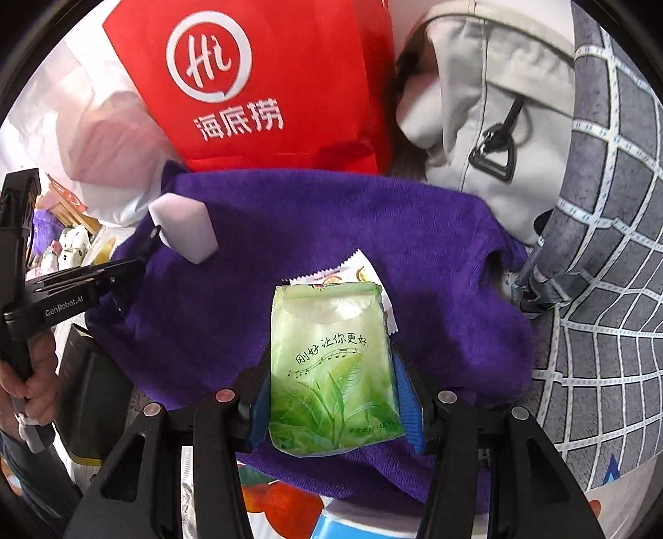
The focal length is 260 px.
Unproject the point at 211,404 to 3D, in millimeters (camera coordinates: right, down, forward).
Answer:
(-39, 38, 66)

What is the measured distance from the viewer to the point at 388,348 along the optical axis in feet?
0.331

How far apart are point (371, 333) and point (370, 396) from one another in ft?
0.084

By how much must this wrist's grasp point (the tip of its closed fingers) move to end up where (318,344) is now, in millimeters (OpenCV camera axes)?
(-8, -12, -30)

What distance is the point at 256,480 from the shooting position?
128 millimetres

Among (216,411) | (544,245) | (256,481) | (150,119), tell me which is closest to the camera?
(216,411)

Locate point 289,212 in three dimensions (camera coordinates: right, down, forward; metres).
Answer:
(-0.041, -0.060, 0.215)

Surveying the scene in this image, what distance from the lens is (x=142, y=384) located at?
142 mm

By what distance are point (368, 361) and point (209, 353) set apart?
13.6 cm

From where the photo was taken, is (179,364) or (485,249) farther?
(179,364)

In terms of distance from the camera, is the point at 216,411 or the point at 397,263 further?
the point at 397,263

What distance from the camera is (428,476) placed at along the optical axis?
9.1 centimetres

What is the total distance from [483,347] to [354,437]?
80mm

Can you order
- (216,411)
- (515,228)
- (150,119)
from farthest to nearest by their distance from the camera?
(150,119) > (515,228) > (216,411)

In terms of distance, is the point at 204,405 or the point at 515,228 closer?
the point at 204,405

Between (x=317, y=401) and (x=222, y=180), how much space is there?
230 millimetres

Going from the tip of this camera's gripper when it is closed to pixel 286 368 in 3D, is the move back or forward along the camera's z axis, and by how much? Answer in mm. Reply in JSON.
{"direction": "back", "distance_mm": 35}

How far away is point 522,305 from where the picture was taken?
13.7 cm

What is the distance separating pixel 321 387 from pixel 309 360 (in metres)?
0.011

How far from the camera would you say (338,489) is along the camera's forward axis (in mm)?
95

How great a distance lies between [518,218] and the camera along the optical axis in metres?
0.149

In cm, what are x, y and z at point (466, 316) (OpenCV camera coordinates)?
(7.2, 1.9, 12.9)

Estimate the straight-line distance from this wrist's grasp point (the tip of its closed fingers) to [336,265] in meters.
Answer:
0.076

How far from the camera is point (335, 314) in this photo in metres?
0.107

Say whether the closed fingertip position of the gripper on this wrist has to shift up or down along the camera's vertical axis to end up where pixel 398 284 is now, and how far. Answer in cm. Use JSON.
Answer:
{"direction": "up", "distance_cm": 3.5}

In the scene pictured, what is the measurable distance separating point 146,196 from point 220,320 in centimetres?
21.5

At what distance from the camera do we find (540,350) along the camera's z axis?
106mm
